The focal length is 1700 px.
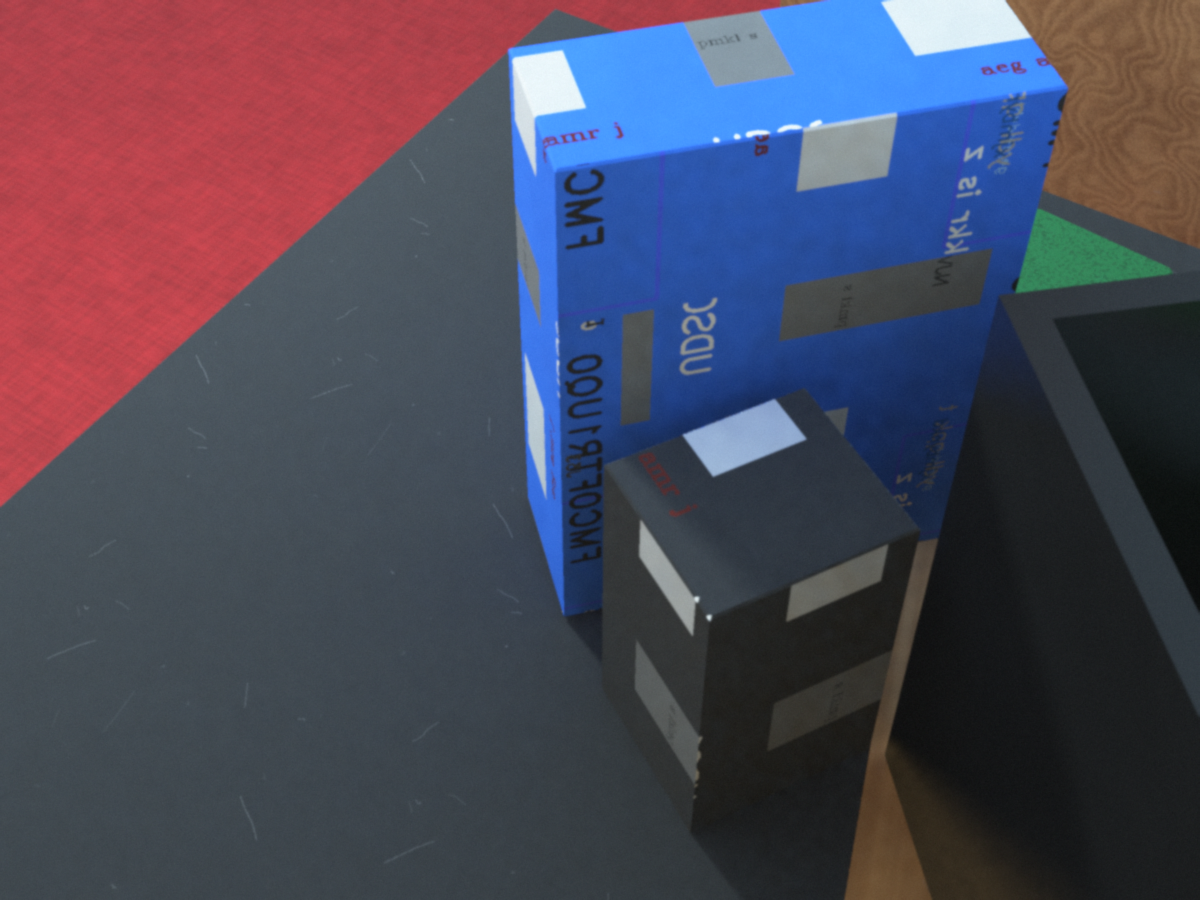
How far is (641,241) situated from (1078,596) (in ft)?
0.558

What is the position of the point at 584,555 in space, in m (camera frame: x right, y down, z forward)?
(-0.006, 0.037, 0.604)

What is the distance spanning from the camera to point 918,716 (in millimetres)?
543

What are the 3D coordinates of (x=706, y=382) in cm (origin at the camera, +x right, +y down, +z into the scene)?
(3.5, -2.2, 55.2)

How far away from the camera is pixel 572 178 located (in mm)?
473

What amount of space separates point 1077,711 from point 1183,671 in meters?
0.060

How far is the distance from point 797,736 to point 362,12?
5.121ft

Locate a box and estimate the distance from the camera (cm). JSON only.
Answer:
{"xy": [750, 603], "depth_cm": 48.3}

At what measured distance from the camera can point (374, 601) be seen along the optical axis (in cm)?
63.4

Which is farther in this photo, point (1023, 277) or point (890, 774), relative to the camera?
point (1023, 277)

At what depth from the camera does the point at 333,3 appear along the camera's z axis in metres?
1.971

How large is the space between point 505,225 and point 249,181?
1.052 meters

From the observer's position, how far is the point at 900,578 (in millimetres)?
516

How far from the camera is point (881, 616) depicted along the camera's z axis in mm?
527

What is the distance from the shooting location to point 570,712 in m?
0.603

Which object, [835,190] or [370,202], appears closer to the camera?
[835,190]

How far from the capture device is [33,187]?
5.752 feet

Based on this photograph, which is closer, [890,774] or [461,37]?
[890,774]
